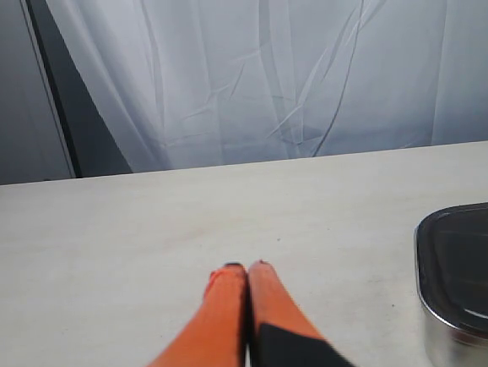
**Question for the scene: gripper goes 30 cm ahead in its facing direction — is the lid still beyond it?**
No.

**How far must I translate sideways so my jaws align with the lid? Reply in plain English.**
It comes to 19.2 cm right.

